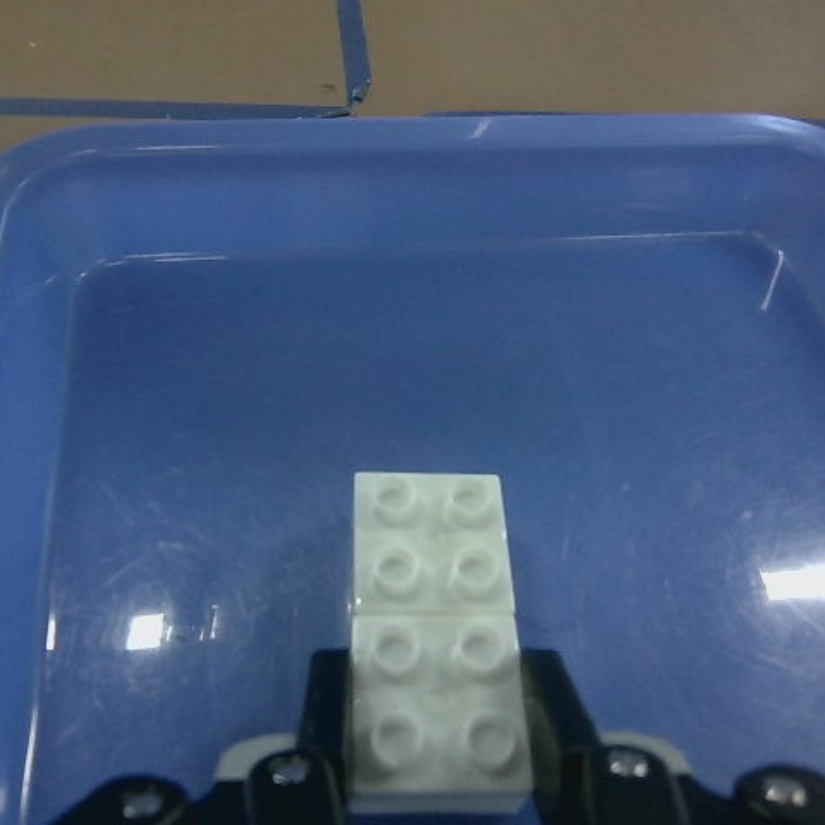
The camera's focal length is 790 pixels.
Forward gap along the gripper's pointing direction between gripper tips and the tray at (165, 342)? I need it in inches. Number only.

2.4

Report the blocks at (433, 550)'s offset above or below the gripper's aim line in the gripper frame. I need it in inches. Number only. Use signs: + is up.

1.2

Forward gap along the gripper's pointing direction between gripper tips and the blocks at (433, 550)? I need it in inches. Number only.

0.3

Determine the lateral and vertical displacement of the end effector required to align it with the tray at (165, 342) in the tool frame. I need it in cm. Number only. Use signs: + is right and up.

[-6.9, 7.2]

